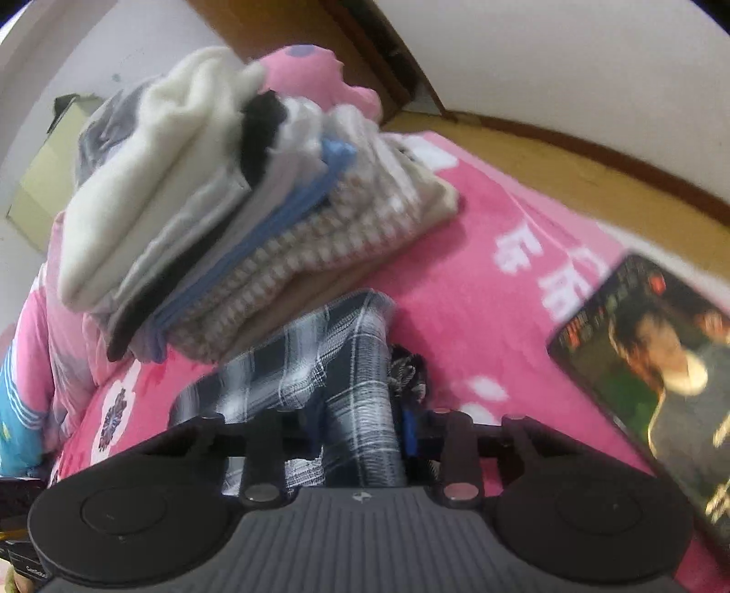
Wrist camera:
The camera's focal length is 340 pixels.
Give the depth of the lit screen at x=648, y=379 relative to the camera. Give it in inches. Roughly is fine. Number only.
4
How far off is the point at x=86, y=435 from whoever took this picture (inches)? Roughly is fine. Number only.
21
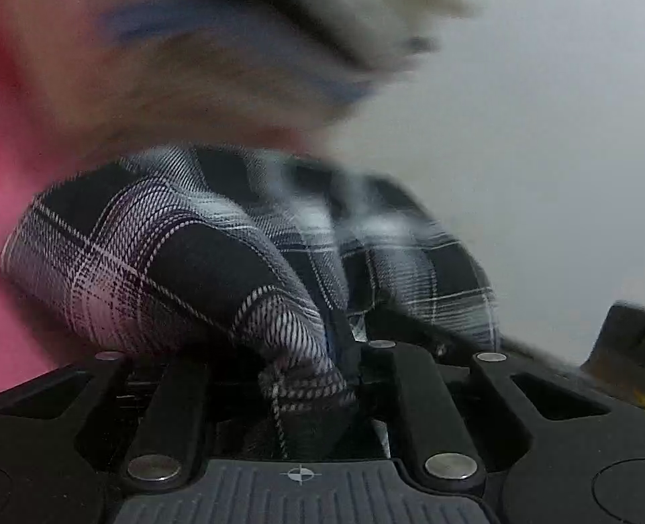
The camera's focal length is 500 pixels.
Give the depth of the point at x=66, y=493 relative to the camera. Give it in inches. Roughly is fine. Number only.
2
How far off is the black-and-white plaid garment at x=193, y=259 from whoever took this picture (inches)? Roughly is fine. Number only.
4
